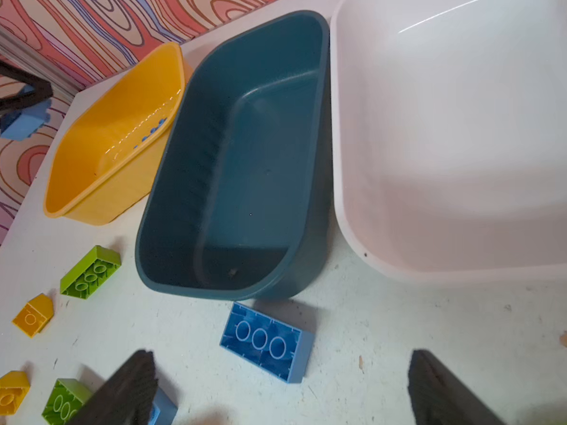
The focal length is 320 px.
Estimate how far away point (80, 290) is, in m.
0.380
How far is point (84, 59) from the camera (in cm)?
69.6
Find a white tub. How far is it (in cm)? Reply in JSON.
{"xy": [545, 123], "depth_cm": 21.0}
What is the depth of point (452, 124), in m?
0.242
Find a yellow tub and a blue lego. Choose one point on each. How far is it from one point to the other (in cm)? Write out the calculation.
Yellow tub: pixel (112, 147), depth ≈ 50.6 cm
Blue lego: pixel (258, 337), depth ≈ 23.4 cm
Offset in the image plane ≈ 29.3 cm
Depth offset = 50.6 − 23.4 = 27.2 cm
Straight-line distance = √(offset in the image plane² + depth offset²) = √(29.3² + 27.2²) = 40.0 cm
